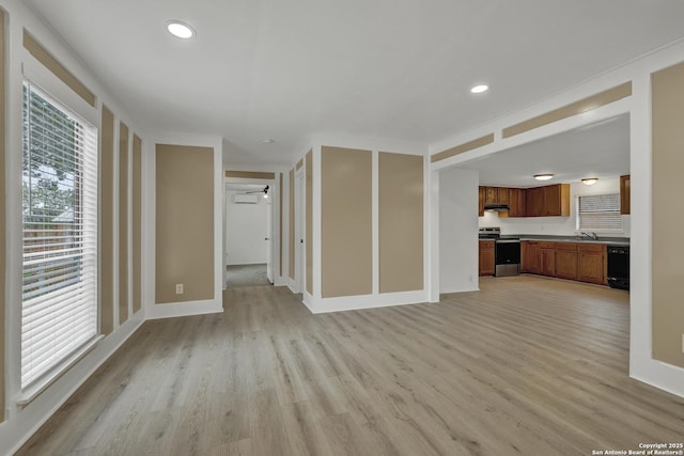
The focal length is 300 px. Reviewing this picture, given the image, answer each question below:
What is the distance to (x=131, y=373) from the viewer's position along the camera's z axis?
8.07ft

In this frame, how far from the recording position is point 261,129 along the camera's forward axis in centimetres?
394

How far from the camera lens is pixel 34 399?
174cm

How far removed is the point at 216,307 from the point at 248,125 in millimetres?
2532

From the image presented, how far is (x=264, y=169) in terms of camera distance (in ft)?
20.3

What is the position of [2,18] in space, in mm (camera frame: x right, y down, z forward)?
(-1750, -1081, 1554)

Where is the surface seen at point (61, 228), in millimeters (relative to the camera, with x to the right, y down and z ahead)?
(-1963, 0, 2107)

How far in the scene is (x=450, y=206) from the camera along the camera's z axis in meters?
5.55

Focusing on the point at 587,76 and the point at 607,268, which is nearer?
the point at 587,76

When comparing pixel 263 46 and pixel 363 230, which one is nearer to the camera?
pixel 263 46

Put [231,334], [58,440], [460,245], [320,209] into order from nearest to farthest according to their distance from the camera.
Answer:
[58,440] < [231,334] < [320,209] < [460,245]

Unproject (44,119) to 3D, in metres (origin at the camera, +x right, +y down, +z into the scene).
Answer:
(-1.87, -0.68, 1.89)

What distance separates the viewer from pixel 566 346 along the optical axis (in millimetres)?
2986

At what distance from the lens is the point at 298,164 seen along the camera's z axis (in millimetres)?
5246

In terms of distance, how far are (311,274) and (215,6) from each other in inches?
129

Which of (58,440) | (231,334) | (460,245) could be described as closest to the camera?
(58,440)

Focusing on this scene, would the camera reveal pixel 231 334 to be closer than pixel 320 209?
Yes

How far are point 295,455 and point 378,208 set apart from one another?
3382mm

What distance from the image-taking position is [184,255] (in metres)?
4.17

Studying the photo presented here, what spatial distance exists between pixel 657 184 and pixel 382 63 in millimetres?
2212

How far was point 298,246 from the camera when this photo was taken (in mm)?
5473

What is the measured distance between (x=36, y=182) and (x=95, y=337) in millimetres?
1344

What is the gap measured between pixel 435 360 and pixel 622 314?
3.35m
